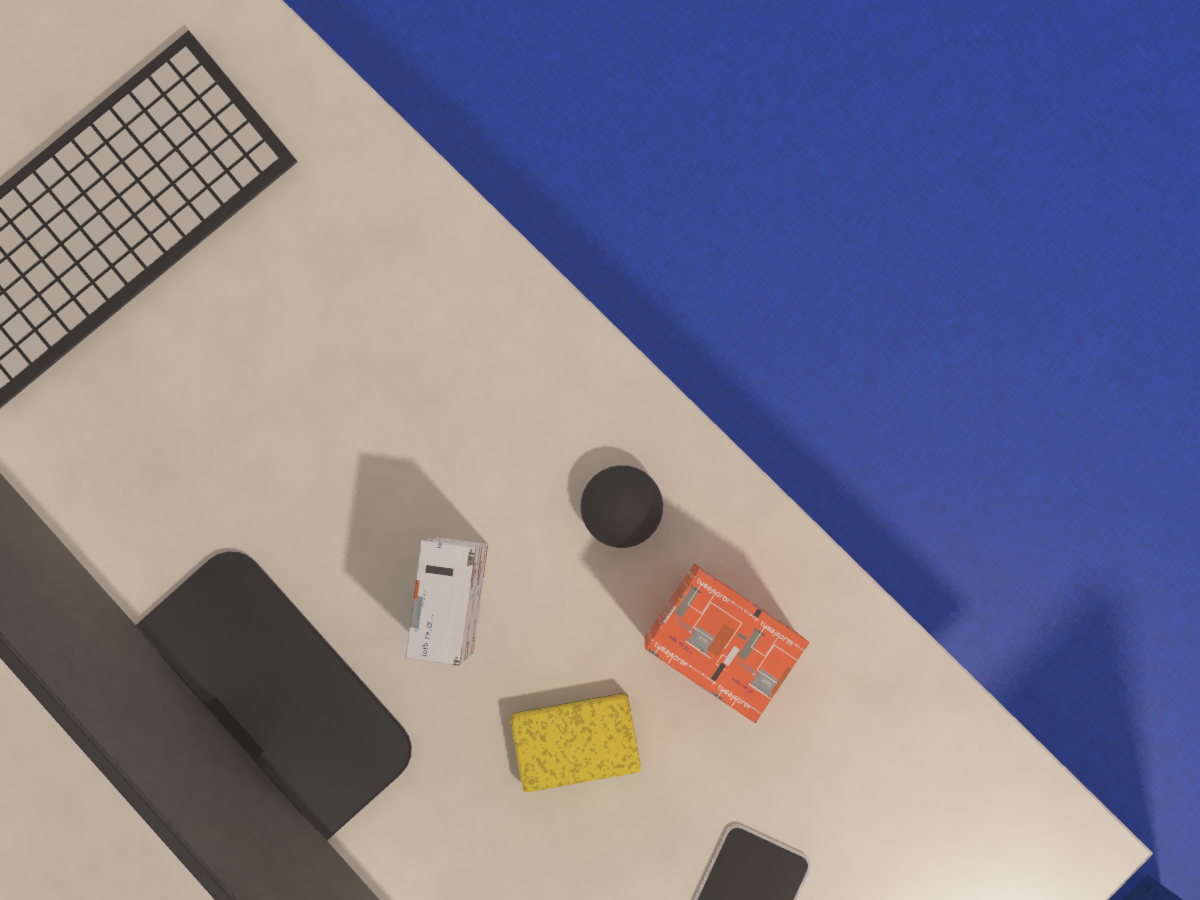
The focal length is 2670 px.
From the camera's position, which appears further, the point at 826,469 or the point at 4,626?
the point at 826,469

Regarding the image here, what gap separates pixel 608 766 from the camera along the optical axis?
2005 mm

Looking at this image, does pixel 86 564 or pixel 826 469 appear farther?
pixel 826 469

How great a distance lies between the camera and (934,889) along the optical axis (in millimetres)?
2036

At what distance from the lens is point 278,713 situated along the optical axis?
2.036 meters

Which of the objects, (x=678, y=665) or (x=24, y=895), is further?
(x=24, y=895)

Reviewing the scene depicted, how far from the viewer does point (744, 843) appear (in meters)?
2.030

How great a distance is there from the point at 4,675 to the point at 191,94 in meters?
0.467

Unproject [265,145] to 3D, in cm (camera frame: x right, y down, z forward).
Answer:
(-25.5, -23.2, 203.8)

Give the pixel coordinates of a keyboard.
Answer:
[123,203]

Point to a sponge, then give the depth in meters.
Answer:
[575, 742], 2.006 meters

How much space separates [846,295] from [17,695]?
1031 mm

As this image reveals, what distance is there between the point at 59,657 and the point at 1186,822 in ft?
4.710

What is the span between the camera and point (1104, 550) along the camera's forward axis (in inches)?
106.86

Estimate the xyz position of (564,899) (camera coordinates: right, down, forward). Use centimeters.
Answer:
(-2.7, 34.3, 203.9)

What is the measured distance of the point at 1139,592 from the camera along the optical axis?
2713 millimetres

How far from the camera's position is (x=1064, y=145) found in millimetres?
2724

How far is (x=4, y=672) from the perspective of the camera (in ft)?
6.723

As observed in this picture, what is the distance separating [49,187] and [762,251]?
2.954 ft
